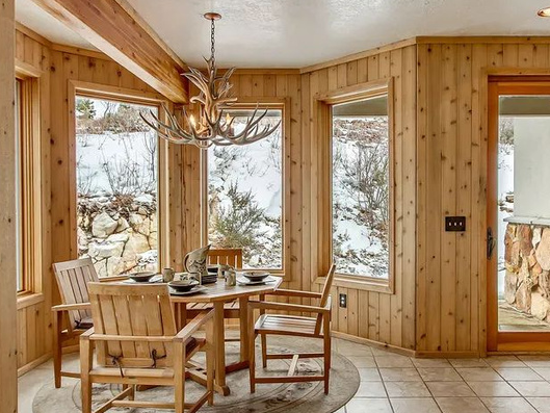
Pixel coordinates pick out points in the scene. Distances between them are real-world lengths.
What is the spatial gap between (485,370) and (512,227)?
1.26m

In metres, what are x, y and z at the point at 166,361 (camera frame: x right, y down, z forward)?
(-0.58, 0.86, 2.66)

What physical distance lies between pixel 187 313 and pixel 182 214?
5.22 ft

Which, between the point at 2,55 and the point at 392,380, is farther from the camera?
the point at 392,380

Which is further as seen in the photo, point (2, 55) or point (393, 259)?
point (393, 259)

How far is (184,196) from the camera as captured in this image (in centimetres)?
502

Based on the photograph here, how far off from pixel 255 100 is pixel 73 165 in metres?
1.86

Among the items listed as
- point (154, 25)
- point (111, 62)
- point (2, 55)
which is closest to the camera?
point (2, 55)

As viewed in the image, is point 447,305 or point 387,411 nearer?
point 387,411

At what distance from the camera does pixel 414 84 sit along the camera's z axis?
153 inches

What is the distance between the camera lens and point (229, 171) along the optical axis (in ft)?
16.5

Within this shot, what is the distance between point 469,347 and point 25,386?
3457mm

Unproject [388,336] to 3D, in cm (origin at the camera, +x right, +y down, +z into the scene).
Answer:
(104, 118, 414)

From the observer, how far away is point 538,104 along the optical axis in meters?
3.86

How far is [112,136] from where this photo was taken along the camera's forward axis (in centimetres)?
465

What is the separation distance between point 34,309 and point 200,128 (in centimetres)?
206

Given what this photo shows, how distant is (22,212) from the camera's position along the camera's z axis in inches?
162

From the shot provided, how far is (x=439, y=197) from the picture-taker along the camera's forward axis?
3.89 meters

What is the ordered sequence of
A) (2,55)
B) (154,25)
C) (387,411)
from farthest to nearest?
1. (154,25)
2. (387,411)
3. (2,55)

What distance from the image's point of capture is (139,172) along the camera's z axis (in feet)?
15.8

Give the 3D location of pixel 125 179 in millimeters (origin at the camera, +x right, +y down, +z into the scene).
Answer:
(-1432, -263, 4711)

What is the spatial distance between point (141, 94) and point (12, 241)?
9.83 feet

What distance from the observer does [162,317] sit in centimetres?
260
